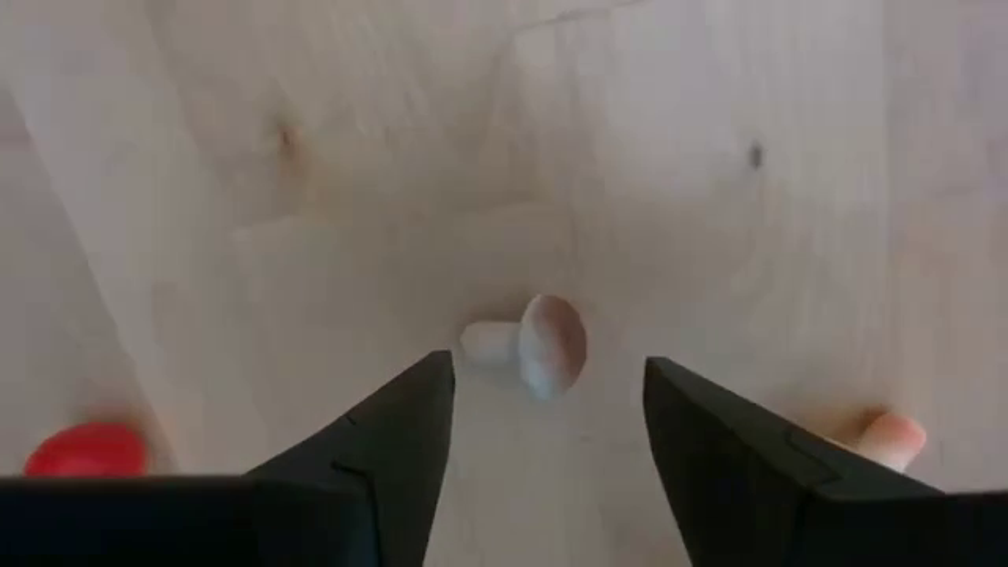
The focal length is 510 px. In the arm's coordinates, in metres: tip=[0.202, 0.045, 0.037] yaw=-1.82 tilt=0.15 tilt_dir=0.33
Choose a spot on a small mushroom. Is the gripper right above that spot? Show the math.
Small mushroom: pixel (544, 340)
Where the gripper would land: (553, 336)
Offset right in the picture: about -0.003 m
Offset up in the picture: about -0.001 m
Picture right, in the arm's axes = (cos(yaw), sin(yaw)) = (cos(-1.82), sin(-1.82)) = (-0.247, -0.969)
Picture up, in the arm's axes = (-sin(yaw), cos(yaw)) = (0.969, -0.247)
Move = offset right * picture right + offset up * picture up = -0.003 * (-0.247, -0.969) + (-0.001) * (0.969, -0.247) = (0.000, 0.003) m
New position = tip + move = (0.202, 0.045) + (0.000, 0.003) = (0.202, 0.048) m
Distance to move = sqrt(0.000^2 + 0.003^2) = 0.003 m
Lined up (within 0.02 m)? 0.003 < 0.02, so yes
